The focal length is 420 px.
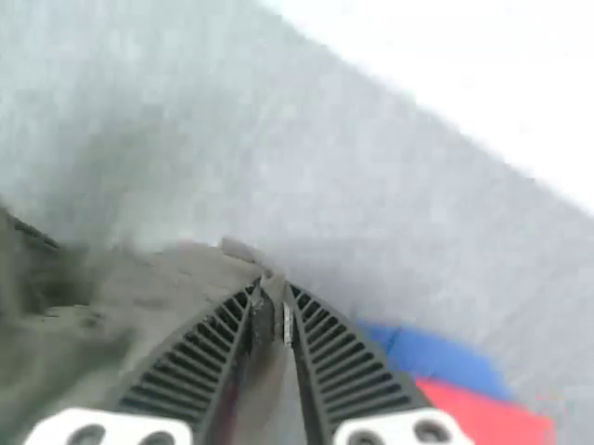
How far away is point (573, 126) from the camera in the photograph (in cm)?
44.0

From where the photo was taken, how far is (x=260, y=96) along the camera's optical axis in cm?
38.5

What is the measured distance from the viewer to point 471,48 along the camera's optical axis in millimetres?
411

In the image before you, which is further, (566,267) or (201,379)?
(566,267)

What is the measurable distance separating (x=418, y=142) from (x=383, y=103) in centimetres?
5.5

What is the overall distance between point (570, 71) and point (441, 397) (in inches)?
12.77

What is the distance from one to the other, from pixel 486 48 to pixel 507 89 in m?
0.052

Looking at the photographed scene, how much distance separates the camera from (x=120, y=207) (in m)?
0.305

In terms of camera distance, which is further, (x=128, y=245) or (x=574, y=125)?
(x=574, y=125)

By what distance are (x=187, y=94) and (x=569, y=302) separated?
44.0cm

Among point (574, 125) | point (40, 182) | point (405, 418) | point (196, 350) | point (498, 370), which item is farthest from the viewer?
point (574, 125)

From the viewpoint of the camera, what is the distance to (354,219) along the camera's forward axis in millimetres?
379

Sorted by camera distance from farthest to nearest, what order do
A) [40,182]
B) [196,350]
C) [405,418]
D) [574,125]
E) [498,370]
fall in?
[574,125] > [498,370] > [40,182] > [196,350] > [405,418]

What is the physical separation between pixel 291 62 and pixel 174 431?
0.393 meters

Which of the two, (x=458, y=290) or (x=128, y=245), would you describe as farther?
(x=458, y=290)

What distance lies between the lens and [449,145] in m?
0.460

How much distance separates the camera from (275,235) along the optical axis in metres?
0.345

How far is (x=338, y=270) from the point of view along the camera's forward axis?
0.356 m

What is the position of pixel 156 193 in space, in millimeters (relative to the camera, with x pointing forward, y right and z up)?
(319, -114, 23)

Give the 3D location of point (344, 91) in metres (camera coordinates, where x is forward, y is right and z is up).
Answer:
(0.427, 0.039, 0.134)

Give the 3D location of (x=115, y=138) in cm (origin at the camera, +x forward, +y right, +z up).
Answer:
(32.1, -14.5, 6.4)

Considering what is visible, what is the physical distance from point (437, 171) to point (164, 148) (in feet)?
0.893

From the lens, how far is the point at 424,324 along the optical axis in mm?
371
